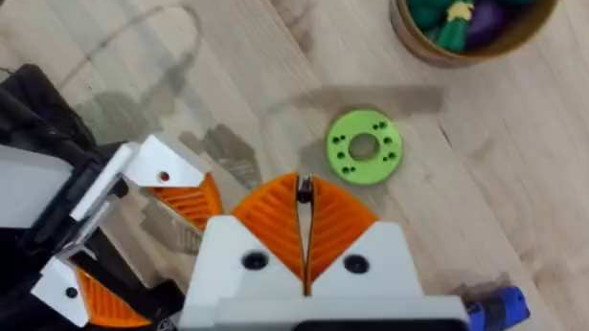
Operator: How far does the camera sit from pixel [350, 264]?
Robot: 5.2 in.
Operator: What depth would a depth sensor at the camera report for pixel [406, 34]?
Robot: 14.2 in.
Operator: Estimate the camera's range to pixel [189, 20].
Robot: 16.4 in.
